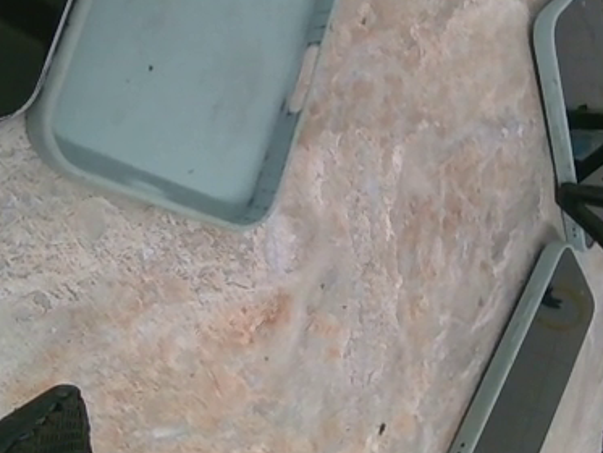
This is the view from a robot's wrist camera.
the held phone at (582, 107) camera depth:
0.338 metres
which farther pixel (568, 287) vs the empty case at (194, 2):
Pixel (568, 287)
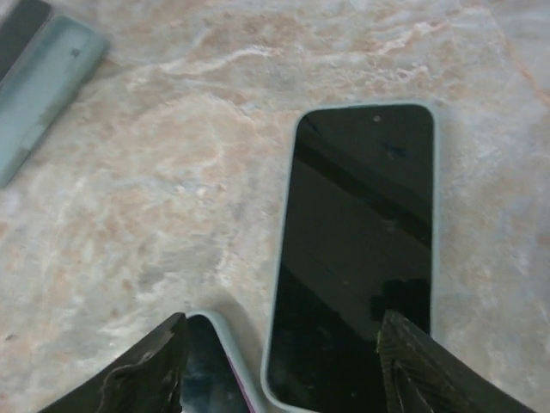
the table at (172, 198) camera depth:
0.210 metres
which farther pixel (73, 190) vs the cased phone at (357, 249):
Pixel (73, 190)
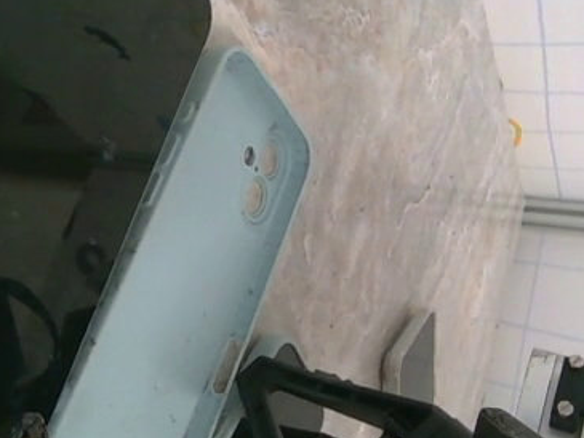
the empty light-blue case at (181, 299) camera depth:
0.214 metres
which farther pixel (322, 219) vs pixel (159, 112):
Pixel (322, 219)
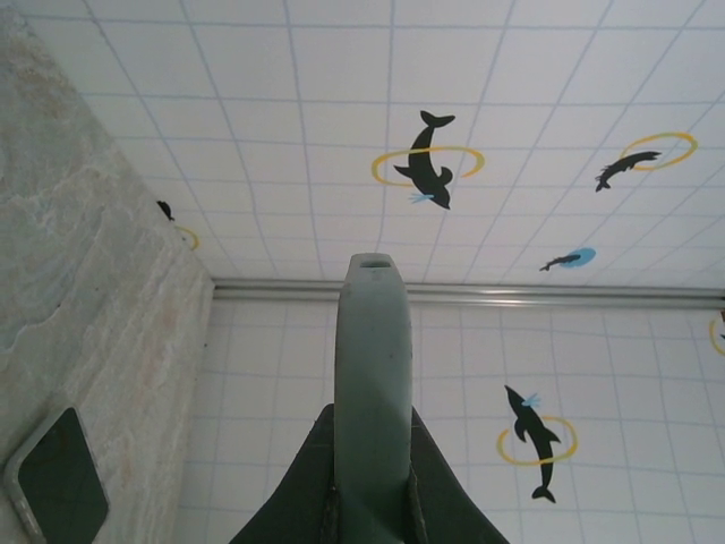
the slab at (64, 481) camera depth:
0.365 metres
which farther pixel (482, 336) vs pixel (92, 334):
Pixel (482, 336)
